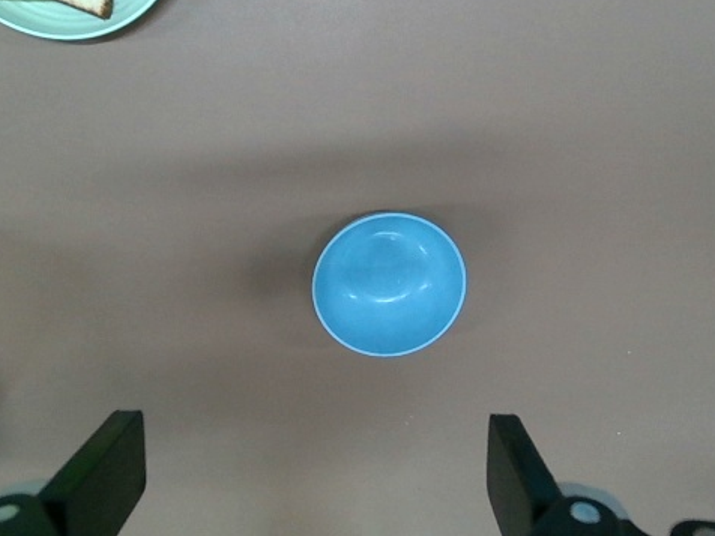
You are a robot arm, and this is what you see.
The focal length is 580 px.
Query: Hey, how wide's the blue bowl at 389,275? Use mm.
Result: 135 millimetres
